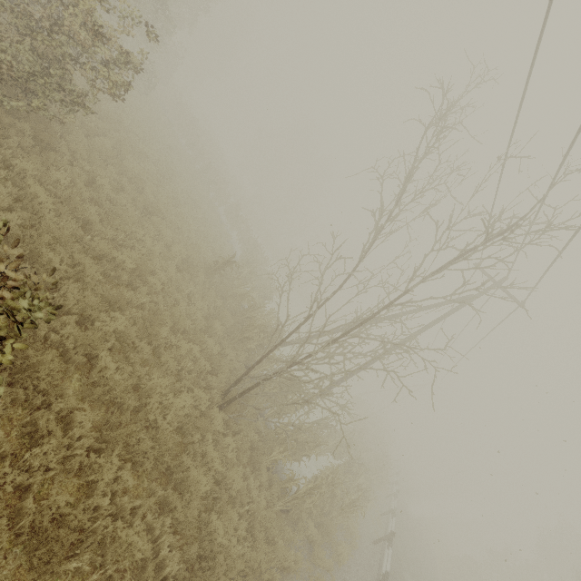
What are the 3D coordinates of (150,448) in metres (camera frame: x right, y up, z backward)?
(-2.73, -3.09, -5.66)

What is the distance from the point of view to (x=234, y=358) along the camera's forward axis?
11.4 metres

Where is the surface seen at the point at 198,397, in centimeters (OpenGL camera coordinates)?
(-248, -287, -781)

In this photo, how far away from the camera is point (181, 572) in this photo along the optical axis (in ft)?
16.6

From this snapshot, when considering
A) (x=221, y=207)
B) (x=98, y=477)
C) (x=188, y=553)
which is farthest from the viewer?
(x=221, y=207)

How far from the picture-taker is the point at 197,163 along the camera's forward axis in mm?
27125

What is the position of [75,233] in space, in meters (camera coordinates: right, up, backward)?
(-5.23, 1.38, -7.07)

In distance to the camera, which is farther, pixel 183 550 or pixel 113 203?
pixel 113 203

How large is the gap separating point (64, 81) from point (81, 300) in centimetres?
586

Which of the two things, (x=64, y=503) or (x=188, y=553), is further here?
(x=188, y=553)

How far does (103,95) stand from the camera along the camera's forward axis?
44.9 ft

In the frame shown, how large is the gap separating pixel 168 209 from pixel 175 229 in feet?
3.80

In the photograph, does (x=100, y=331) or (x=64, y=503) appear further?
(x=100, y=331)

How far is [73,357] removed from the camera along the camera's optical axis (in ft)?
17.7

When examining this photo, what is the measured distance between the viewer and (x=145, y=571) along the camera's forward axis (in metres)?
4.55

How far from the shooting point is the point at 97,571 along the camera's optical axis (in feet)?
13.8

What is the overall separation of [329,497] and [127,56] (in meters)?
15.5

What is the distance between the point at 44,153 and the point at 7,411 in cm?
709

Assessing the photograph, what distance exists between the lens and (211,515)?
20.0 feet

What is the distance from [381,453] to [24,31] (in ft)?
106

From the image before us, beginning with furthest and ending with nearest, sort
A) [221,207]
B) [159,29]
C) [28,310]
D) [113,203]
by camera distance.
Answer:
[221,207] > [159,29] > [113,203] > [28,310]
